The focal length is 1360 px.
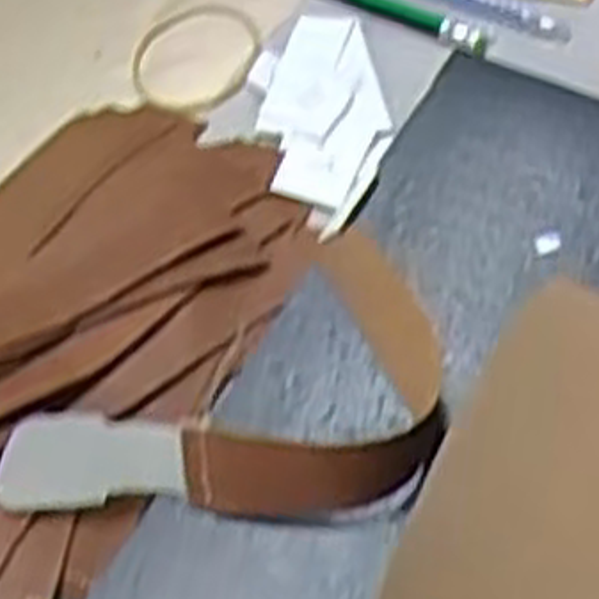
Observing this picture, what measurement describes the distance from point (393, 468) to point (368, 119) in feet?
0.47

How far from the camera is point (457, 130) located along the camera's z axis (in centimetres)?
43.8

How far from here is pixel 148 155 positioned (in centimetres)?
46.7

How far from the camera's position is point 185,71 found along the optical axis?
1.610 ft

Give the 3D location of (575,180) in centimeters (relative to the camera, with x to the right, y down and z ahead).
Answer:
(8.7, -3.7, 42.5)

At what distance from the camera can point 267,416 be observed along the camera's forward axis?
1.316 feet

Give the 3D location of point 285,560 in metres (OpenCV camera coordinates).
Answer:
(-0.004, 0.071, 0.382)

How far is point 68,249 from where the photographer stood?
44.2 centimetres

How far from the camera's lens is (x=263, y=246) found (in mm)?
443

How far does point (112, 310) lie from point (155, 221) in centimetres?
3.5

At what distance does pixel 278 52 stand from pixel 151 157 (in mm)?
62

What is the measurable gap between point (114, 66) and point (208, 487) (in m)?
0.18

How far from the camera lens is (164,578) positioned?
387mm

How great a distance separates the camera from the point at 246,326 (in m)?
0.43

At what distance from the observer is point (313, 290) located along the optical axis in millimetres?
416

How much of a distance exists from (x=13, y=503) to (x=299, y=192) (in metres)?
0.14

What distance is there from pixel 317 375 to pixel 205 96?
130 mm

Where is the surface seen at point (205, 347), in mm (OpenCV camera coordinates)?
(-29, 15, 430)
